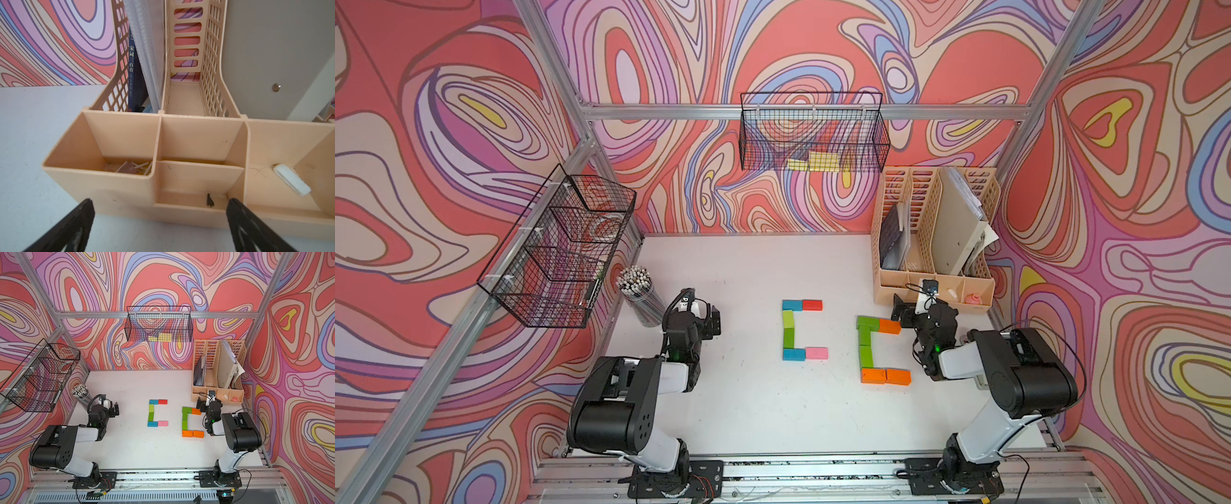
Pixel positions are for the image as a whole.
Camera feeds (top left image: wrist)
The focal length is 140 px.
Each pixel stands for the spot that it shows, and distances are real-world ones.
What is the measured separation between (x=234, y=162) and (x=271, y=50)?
10.8 centimetres

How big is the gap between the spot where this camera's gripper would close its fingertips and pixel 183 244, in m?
0.082

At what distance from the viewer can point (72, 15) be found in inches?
12.15

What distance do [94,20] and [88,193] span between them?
0.357 m

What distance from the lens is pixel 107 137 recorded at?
16.1cm

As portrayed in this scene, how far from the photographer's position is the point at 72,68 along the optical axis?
386 millimetres

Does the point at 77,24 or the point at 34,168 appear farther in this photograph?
the point at 77,24

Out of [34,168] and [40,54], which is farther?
[40,54]

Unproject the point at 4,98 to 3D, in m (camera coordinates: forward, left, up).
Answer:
(0.325, 0.397, 0.063)

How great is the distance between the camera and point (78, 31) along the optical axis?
33.1cm

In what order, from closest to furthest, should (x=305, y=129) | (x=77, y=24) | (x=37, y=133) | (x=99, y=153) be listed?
(x=305, y=129) < (x=99, y=153) < (x=37, y=133) < (x=77, y=24)

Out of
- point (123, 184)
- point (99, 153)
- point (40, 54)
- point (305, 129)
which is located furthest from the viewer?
point (40, 54)

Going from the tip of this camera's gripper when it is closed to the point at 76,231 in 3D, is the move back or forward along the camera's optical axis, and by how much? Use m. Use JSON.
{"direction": "back", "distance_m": 0.021}

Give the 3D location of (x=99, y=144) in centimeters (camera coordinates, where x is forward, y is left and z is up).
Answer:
(17.0, 8.5, -2.1)

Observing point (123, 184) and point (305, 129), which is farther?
point (305, 129)

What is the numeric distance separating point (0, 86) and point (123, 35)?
18.17 inches

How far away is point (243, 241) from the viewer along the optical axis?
8.2 centimetres

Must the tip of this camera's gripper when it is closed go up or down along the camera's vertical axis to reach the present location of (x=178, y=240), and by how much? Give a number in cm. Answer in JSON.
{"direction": "down", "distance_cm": 6.0}

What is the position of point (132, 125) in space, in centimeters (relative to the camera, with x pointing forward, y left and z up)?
(14.8, 3.8, 0.1)

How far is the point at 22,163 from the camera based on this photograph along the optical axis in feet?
0.671

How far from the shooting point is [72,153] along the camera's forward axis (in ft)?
0.418

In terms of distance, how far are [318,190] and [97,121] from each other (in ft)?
0.754

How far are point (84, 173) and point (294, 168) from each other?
0.221 metres

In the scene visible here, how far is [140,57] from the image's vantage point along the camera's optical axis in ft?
0.447

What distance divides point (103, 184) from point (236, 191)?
0.121 metres

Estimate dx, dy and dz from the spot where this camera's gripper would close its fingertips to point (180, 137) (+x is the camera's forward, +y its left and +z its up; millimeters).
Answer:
(57, -16, 39)

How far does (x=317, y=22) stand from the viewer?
0.326 feet
